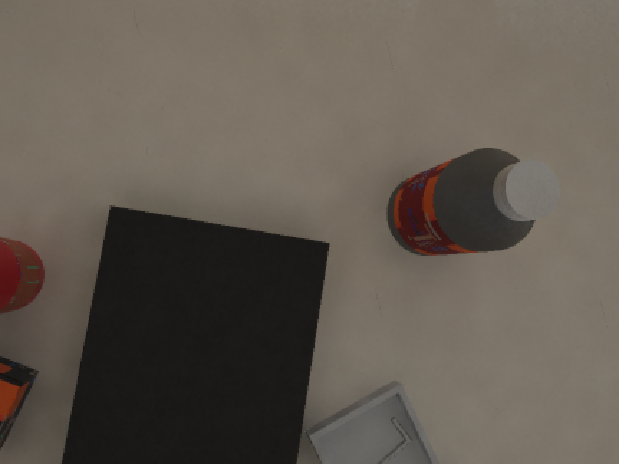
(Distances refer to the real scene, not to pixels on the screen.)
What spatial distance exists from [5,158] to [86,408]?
16.4cm

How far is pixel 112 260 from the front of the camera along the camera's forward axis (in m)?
0.376

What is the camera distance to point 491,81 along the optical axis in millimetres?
468

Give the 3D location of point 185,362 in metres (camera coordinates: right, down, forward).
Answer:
(-0.075, 0.079, 0.381)

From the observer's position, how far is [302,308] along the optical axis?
0.397 m

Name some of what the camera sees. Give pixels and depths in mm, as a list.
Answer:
- hex key (387, 457): 426 mm
- box (188, 395): 380 mm

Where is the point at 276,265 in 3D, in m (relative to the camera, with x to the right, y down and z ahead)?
(-0.021, 0.021, 0.396)

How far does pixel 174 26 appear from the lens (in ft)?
1.386

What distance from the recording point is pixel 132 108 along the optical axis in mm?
414

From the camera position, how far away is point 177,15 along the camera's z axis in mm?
423

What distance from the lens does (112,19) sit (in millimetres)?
415

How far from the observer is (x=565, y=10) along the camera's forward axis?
1.588 ft
